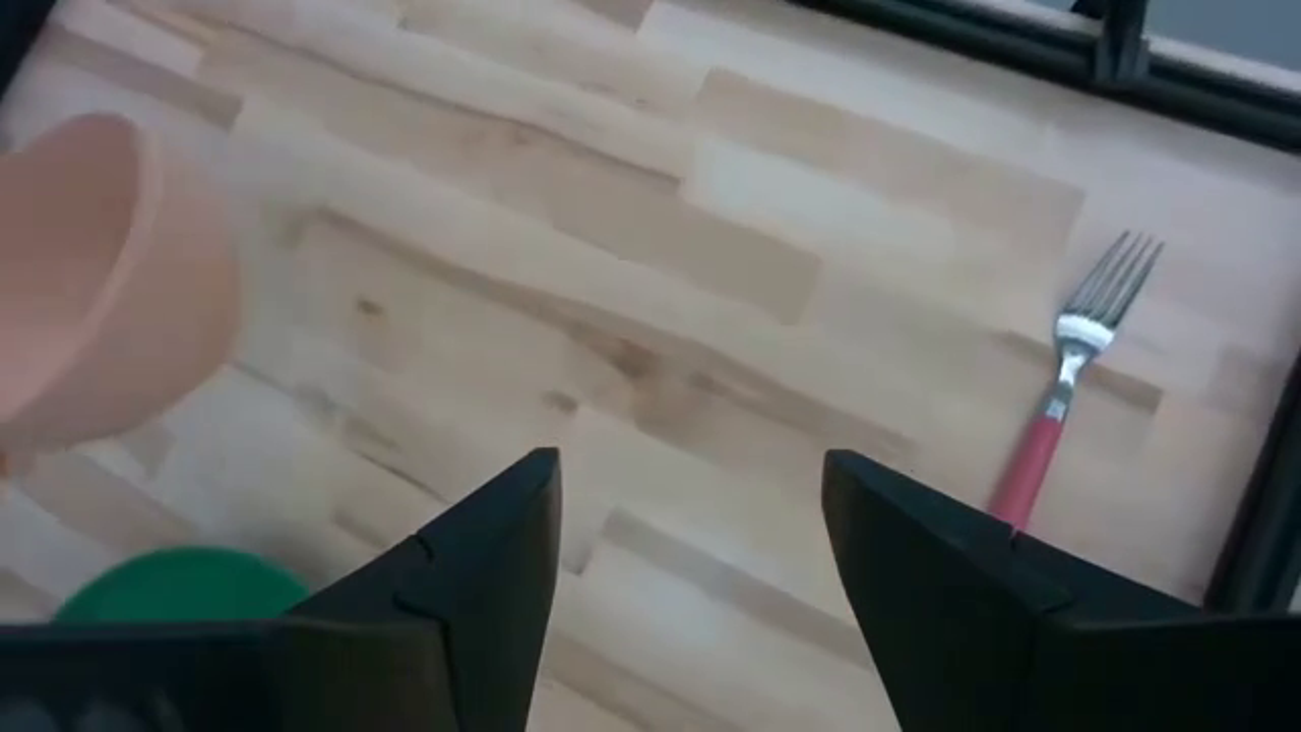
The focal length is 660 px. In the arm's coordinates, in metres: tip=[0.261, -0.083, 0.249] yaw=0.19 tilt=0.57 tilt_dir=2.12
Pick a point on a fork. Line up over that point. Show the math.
Fork: pixel (1058, 387)
Going straight down, the gripper lands at: (772, 481)
Gap right in the picture ≈ 0.149 m
Gap up in the picture ≈ 0.049 m
Picture right, in the arm's axes = (cos(yaw), sin(yaw)) = (cos(0.19), sin(0.19)) = (0.982, 0.189)
Picture up, in the arm's axes = (-sin(yaw), cos(yaw)) = (-0.189, 0.982)
Move = gap right × picture right + gap up × picture up = 0.149 × (0.982, 0.189) + 0.049 × (-0.189, 0.982) = (0.137, 0.076) m
New position = tip + move = (0.261, -0.083) + (0.137, 0.076) = (0.398, -0.007) m
Length of the move = √(0.137² + 0.076²) = 0.157 m
Lined up before the move (within 0.02 m)? 0.157 ≥ 0.02, so no
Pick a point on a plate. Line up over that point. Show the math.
Plate: pixel (165, 580)
Going straight down, the gripper lands at: (772, 481)
Gap right in the picture ≈ -0.353 m
Gap up in the picture ≈ -0.059 m
Picture right, in the arm's axes = (cos(yaw), sin(yaw)) = (cos(0.19), sin(0.19)) = (0.982, 0.189)
Picture up, in the arm's axes = (-sin(yaw), cos(yaw)) = (-0.189, 0.982)
Move = gap right × picture right + gap up × picture up = -0.353 × (0.982, 0.189) + (-0.059) × (-0.189, 0.982) = (-0.335, -0.125) m
New position = tip + move = (0.261, -0.083) + (-0.335, -0.125) = (-0.074, -0.208) m
Length of the move = √((-0.335)² + (-0.125)²) = 0.358 m
Lined up before the move (within 0.02 m)? 0.358 ≥ 0.02, so no
